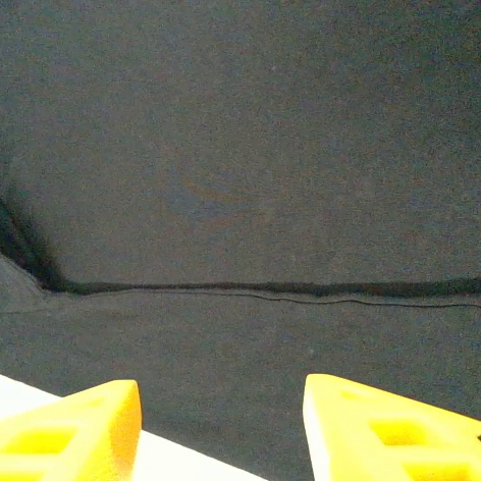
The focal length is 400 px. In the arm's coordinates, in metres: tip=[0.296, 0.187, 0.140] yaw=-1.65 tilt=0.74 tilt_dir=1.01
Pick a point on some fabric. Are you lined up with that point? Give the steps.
Fabric: at (234, 198)
Going straight down, the gripper lands at: (384, 292)
Gap right in the picture ≈ -0.086 m
Gap up in the picture ≈ 0.045 m
Picture right, in the arm's axes = (cos(yaw), sin(yaw)) = (cos(-1.65), sin(-1.65)) = (-0.079, -0.997)
Picture up, in the arm's axes = (-sin(yaw), cos(yaw)) = (0.997, -0.079)
Move = gap right * picture right + gap up * picture up = -0.086 * (-0.079, -0.997) + 0.045 * (0.997, -0.079) = (0.052, 0.082) m
Target = tip + move = (0.296, 0.187) + (0.052, 0.082) = (0.348, 0.269) m
Distance to move = sqrt(0.052^2 + 0.082^2) = 0.097 m
Lined up (within 0.02 m)? 0.097 >= 0.02, so no
